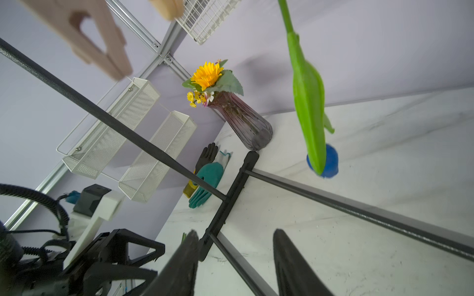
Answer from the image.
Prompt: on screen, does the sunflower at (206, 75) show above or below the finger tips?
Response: The sunflower at (206, 75) appears above the finger tips in the shot.

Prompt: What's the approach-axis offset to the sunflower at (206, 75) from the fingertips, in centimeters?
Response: Approximately 32.1 cm.

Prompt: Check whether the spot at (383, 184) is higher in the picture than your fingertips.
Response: Yes.

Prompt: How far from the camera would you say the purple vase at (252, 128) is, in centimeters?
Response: Looks like 48.9 cm.

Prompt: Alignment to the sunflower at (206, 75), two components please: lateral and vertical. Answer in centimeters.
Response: Needs 6.3 cm left and 5.2 cm up to point at the sunflower at (206, 75).

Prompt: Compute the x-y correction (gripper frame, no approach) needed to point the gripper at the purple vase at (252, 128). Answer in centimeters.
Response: The sideways and vertical offset from the gripper's axis to the purple vase at (252, 128) is 5.1 cm right and 9.2 cm down.

